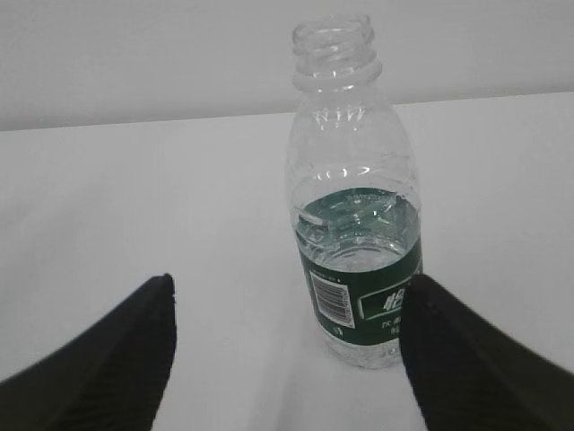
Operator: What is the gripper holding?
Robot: Nothing
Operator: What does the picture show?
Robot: A clear plastic bottle with a green label and no cap stands on a white surface, with two dark, blurry gripper fingers in the foreground.
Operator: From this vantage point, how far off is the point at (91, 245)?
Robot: About 362 millimeters
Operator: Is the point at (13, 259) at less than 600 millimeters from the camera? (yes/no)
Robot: Yes
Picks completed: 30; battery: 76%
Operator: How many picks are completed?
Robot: 30 picks are completed.
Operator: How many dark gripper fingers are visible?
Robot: Two
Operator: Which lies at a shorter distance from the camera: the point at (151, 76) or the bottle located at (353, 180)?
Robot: The bottle located at (353, 180)
